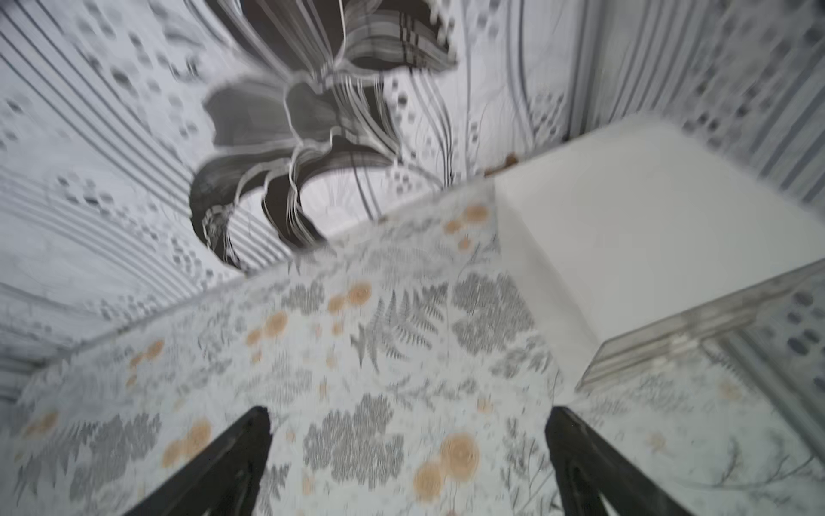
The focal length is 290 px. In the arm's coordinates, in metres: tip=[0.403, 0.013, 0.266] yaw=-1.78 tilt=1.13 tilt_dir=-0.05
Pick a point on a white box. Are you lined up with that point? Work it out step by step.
White box: pixel (624, 232)
Where the gripper would land if lowered straight down: (488, 469)
Gap right in the picture ~ 0.135 m
Gap up in the picture ~ 0.130 m
Picture right, in the arm's axes = (cos(yaw), sin(yaw)) = (cos(-1.78), sin(-1.78)) = (-0.208, -0.978)
Picture up, in the arm's axes = (-sin(yaw), cos(yaw)) = (0.978, -0.208)
Move = gap right * picture right + gap up * picture up = 0.135 * (-0.208, -0.978) + 0.130 * (0.978, -0.208) = (0.099, -0.159) m
Goal = tip + move = (0.403, 0.013) + (0.099, -0.159) = (0.502, -0.146) m
Length of the move = sqrt(0.099**2 + (-0.159)**2) = 0.187 m
Lined up (within 0.02 m)? 0.187 >= 0.02, so no
